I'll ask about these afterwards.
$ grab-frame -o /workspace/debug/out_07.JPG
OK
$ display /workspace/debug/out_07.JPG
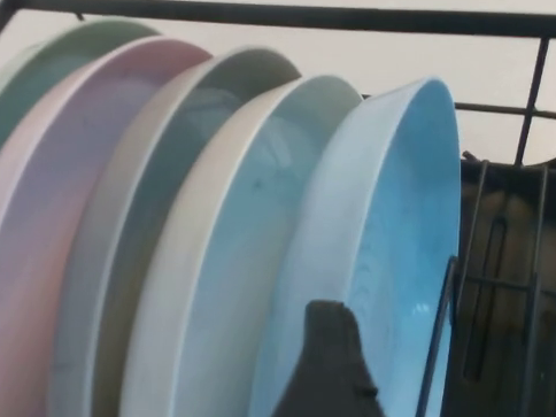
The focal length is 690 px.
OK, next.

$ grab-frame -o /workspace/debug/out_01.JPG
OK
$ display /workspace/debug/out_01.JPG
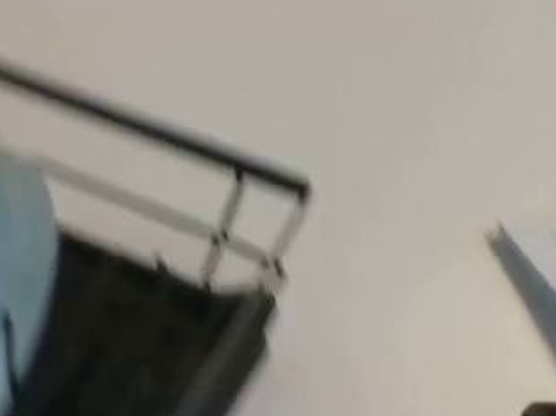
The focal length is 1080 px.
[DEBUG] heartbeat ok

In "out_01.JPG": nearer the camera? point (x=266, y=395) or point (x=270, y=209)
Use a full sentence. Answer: Between point (x=266, y=395) and point (x=270, y=209), the one more in the foreground is point (x=266, y=395).
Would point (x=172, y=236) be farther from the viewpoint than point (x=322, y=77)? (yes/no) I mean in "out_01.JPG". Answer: No
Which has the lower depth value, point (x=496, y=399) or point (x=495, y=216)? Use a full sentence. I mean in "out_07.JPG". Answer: Looking at point (x=496, y=399) and point (x=495, y=216), what sits nearer the lens is point (x=496, y=399).
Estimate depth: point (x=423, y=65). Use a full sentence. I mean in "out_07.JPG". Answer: The camera is separated from point (x=423, y=65) by 0.420m.
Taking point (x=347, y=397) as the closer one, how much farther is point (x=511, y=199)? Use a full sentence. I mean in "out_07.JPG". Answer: Seen from the camera, point (x=511, y=199) lies further off than point (x=347, y=397) by about 0.270m.
